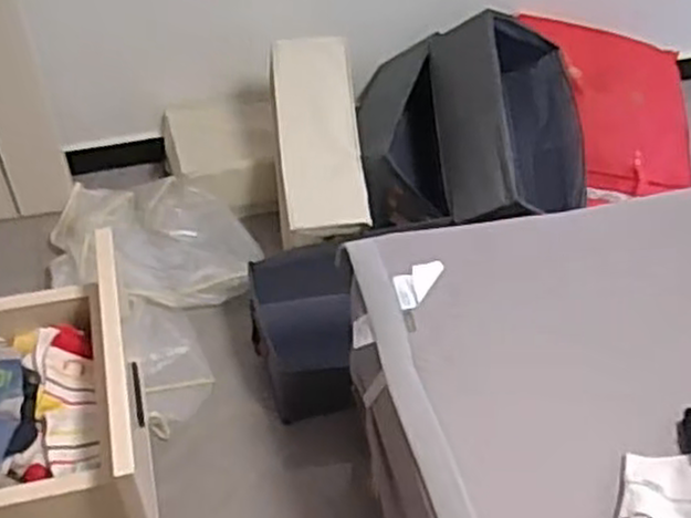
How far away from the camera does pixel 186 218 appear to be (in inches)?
76.20

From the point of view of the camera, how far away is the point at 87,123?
1.912 metres

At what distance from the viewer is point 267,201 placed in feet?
6.418

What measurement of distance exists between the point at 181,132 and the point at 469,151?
70.2 cm

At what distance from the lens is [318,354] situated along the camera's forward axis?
5.481ft

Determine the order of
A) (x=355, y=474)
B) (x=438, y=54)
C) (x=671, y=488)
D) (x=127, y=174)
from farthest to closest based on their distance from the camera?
(x=127, y=174) > (x=438, y=54) > (x=355, y=474) > (x=671, y=488)

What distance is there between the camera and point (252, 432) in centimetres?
170.5

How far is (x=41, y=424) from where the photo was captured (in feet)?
2.853

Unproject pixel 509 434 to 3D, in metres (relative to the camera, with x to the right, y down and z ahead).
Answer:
(0.217, 0.232, 1.129)

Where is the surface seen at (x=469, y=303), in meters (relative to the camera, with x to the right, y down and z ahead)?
(0.183, 0.066, 1.251)

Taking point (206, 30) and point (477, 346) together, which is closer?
point (477, 346)

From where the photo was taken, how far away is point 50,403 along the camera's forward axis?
88.9cm

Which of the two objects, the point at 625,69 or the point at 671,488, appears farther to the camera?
the point at 625,69

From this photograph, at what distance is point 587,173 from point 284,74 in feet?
2.565

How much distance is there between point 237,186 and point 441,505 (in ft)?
3.414

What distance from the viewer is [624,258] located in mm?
1431

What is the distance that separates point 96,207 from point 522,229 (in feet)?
3.459

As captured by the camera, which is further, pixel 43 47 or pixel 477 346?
pixel 43 47

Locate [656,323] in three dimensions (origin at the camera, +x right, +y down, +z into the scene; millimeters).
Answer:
(487, 101, 1336)

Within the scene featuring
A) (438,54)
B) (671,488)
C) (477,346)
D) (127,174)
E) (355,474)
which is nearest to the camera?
(671,488)

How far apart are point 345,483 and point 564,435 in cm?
64.0

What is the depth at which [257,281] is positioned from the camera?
5.501 feet

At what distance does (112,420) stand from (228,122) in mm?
1344
